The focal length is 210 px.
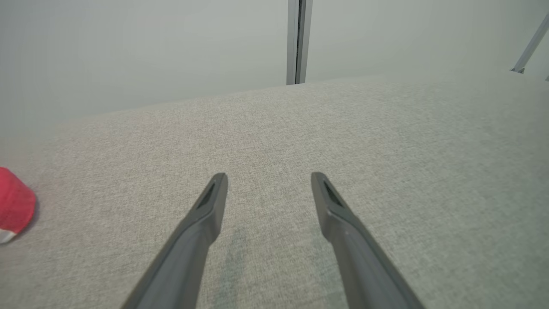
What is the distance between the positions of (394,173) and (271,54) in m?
0.514

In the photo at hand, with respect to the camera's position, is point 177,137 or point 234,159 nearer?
point 234,159

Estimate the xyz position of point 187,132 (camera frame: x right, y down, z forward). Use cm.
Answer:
(-9.3, -3.3, 22.1)

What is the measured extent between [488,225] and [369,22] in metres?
0.653

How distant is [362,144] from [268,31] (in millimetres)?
470

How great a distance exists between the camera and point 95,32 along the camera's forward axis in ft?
1.381

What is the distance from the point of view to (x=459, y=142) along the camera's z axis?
8.01 inches

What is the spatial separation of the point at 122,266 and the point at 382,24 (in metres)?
0.788

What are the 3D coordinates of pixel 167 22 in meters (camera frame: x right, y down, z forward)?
(-0.238, -0.314, 0.453)

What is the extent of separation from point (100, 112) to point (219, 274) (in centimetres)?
61.0

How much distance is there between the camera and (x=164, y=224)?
5.30 inches

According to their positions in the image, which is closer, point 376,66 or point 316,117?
point 316,117

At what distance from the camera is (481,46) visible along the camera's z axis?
0.733 meters

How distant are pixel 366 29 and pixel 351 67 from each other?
0.109 m

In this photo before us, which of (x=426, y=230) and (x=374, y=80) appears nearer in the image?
(x=426, y=230)

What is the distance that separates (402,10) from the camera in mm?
591

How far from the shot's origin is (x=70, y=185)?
164mm

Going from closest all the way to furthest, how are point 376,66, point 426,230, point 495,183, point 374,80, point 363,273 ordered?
point 363,273 < point 426,230 < point 495,183 < point 374,80 < point 376,66

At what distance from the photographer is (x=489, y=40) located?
2.370 ft

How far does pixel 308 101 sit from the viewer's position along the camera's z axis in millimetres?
275

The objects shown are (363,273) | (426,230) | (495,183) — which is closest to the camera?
(363,273)

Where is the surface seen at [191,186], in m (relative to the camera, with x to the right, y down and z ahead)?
(-0.063, 0.018, 0.158)

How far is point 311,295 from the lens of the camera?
10.5 centimetres
